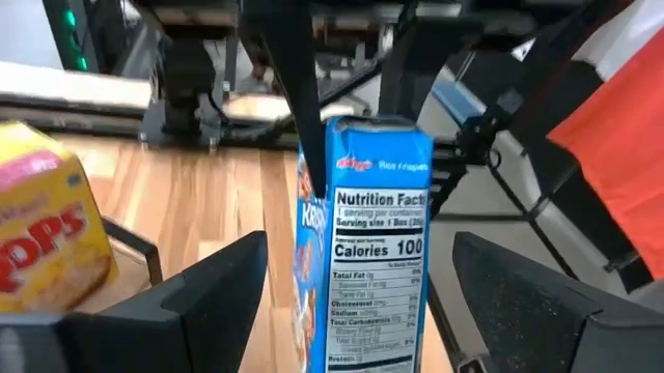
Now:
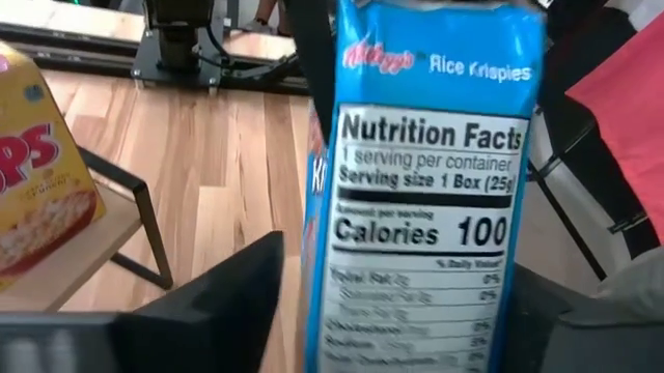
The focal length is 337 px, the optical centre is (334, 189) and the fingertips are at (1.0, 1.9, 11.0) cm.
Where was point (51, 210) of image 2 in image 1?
[73, 276]
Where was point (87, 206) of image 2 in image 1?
[103, 270]
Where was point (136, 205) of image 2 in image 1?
[147, 268]
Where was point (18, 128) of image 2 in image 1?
[57, 209]
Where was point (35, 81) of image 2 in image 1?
[76, 171]
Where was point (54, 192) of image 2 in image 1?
[78, 259]
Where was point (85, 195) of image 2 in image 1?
[102, 260]
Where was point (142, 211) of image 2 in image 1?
[152, 273]
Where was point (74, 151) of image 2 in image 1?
[98, 222]
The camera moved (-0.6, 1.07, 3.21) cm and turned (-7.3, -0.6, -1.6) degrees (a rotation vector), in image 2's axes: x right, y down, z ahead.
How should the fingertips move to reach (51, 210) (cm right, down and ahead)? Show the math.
Same point in image 1: (73, 276)
Lens distortion: small
With the camera's turn undone = (73, 276) rotated by (7.3, 0.6, 1.6) degrees = (83, 224)
Shift in x = 83 - 51 = 32 px
Pixels from centre = 83 - 334 = -251 px
Depth = (focal length × move right - pixels from centre × move ahead) / shift = (337 × (-0.6) - (-251) × 3.21) / 32 = (-202.2 - (-805.71)) / 32 = 603.51 / 32 = 18.9 cm
Right of the camera ≈ -16.1 cm
Down from the camera ≈ 1.2 cm
Offset = (right, down, depth) - fingertips = (-16.1, 1.2, 18.9) - (1.0, 1.9, 11.0) = (-17.1, -0.7, 7.9) cm
Between the fingers? no
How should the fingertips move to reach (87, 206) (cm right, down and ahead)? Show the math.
Same point in image 1: (103, 270)
Lens distortion: small
With the camera's turn undone = (103, 270) rotated by (7.3, 0.6, 1.6) degrees = (111, 219)
Shift in x = 111 - 87 = 24 px
Pixels from centre = 111 - 334 = -223 px
Depth = (focal length × move right - pixels from centre × move ahead) / shift = (337 × (-0.6) - (-223) × 3.21) / 24 = (-202.2 - (-715.83)) / 24 = 513.63 / 24 = 21.4 cm
Right of the camera ≈ -15.9 cm
Down from the camera ≈ 1.1 cm
Offset = (right, down, depth) - fingertips = (-15.9, 1.1, 21.4) - (1.0, 1.9, 11.0) = (-16.9, -0.8, 10.4) cm
Between the fingers? no
